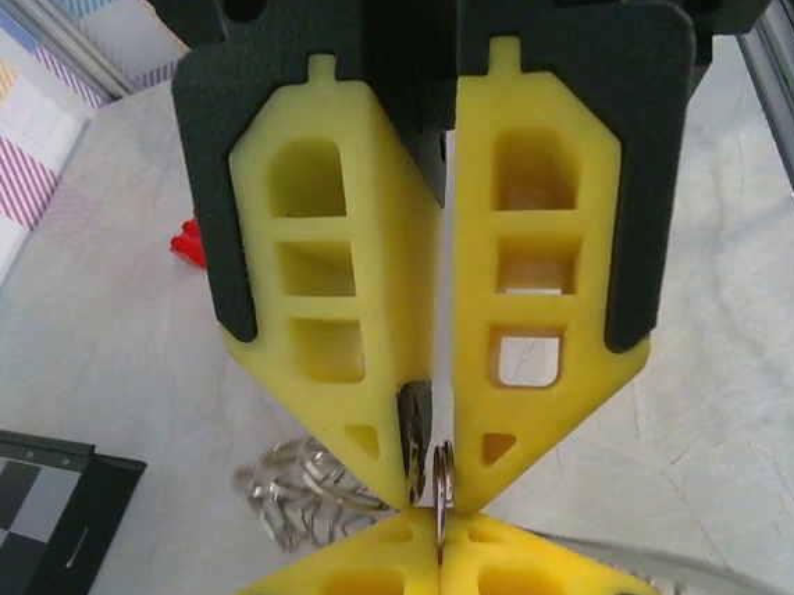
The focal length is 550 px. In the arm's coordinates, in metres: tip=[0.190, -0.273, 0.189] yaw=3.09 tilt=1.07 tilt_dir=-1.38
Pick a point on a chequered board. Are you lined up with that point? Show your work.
Chequered board: pixel (35, 491)
Spot straight below the gripper: (441, 539)
Error right in the picture ≈ -0.329 m
Error up in the picture ≈ 0.079 m
Picture right, in the arm's axes = (cos(yaw), sin(yaw)) = (cos(3.09), sin(3.09)) = (-0.999, 0.052)
Picture up, in the arm's axes = (-sin(yaw), cos(yaw)) = (-0.052, -0.999)
Move = error right × picture right + error up × picture up = -0.329 × (-0.999, 0.052) + 0.079 × (-0.052, -0.999) = (0.325, -0.096) m
New position = tip + move = (0.190, -0.273) + (0.325, -0.096) = (0.515, -0.369) m
Distance to move = √(0.325² + (-0.096)²) = 0.339 m
Lined up (within 0.02 m)? 0.339 ≥ 0.02, so no
